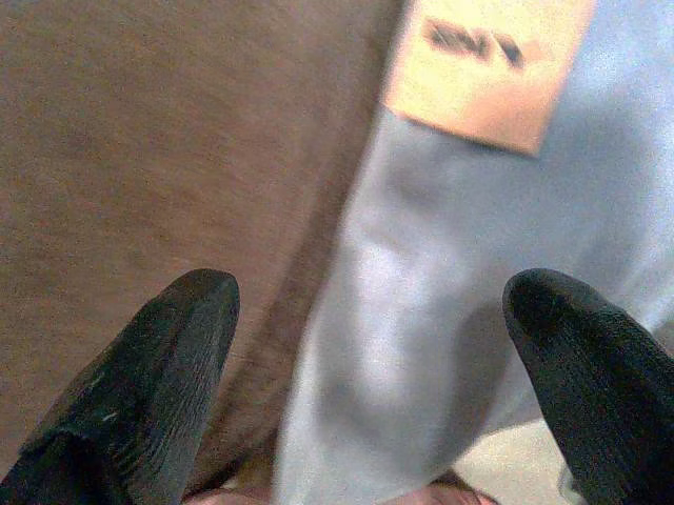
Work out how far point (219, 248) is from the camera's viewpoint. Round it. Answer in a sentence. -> Point (219, 248) appears at a camera distance of 17 cm.
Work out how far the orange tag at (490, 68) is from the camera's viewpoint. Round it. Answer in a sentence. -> The orange tag at (490, 68) appears at a camera distance of 11 cm.
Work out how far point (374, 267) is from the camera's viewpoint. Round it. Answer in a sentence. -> Point (374, 267) appears at a camera distance of 14 cm.
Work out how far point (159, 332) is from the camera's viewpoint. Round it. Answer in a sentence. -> Point (159, 332) appears at a camera distance of 7 cm.
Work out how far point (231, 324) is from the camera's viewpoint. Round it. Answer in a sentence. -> Point (231, 324) appears at a camera distance of 10 cm.
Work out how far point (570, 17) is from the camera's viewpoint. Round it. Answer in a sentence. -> Point (570, 17) appears at a camera distance of 11 cm.
